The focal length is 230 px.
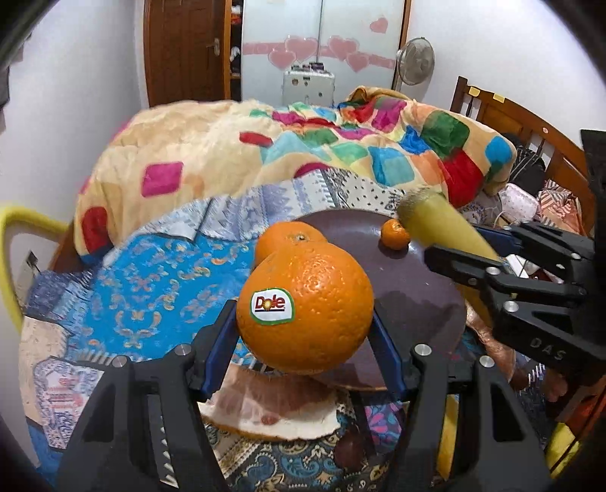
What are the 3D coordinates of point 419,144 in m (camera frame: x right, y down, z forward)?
(0.343, -0.296, 0.584)

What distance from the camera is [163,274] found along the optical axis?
0.640 feet

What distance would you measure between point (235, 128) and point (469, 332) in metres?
0.620

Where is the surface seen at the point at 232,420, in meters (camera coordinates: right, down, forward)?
(-0.042, 0.105, 0.104)

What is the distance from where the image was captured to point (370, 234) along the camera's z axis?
0.247m

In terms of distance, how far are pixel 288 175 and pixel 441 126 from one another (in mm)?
522

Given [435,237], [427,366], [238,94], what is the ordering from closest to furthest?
[427,366]
[435,237]
[238,94]

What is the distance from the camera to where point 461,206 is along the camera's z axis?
1.700 feet

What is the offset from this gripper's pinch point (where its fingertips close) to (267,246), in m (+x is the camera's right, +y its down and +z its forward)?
(-0.026, -0.033, 0.042)

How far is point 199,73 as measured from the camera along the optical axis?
168.0cm

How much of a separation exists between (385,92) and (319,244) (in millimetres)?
1029

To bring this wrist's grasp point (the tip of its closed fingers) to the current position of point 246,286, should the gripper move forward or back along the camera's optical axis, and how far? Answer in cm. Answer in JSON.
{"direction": "back", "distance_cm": 2.8}

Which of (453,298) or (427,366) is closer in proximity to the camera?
(427,366)

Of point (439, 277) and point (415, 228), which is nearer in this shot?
point (415, 228)

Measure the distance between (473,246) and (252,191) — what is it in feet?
1.024

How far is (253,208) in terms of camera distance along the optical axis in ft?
1.170

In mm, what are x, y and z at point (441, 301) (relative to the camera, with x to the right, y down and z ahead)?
(125, 52, 181)

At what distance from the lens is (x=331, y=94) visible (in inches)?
53.71

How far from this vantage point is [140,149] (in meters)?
0.413

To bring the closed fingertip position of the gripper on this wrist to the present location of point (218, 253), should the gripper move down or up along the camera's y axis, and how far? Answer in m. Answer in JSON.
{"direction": "up", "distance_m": 0.025}

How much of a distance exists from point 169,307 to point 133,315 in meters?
0.041

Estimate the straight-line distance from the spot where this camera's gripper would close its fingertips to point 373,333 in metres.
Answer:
0.046

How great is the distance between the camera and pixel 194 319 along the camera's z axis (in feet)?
0.562

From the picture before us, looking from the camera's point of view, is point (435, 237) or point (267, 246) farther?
point (267, 246)

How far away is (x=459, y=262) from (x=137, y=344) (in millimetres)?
245

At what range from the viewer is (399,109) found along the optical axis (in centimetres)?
66.7

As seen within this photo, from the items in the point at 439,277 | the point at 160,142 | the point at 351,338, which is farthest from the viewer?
the point at 160,142
